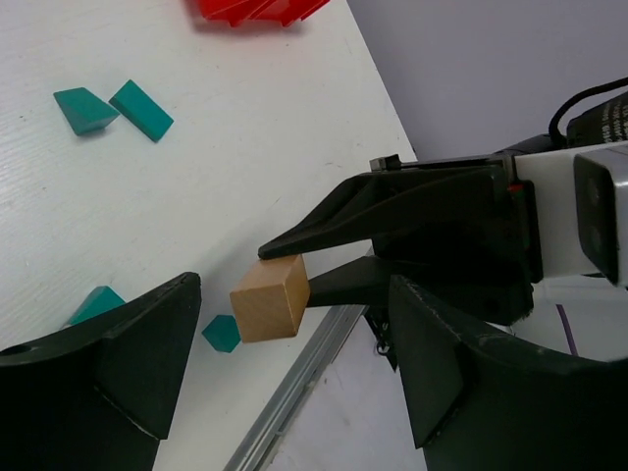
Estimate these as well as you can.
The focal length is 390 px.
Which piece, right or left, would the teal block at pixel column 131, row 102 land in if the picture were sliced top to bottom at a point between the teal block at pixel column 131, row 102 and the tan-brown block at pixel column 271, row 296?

left

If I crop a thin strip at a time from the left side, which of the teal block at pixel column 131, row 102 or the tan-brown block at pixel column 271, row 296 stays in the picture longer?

the tan-brown block

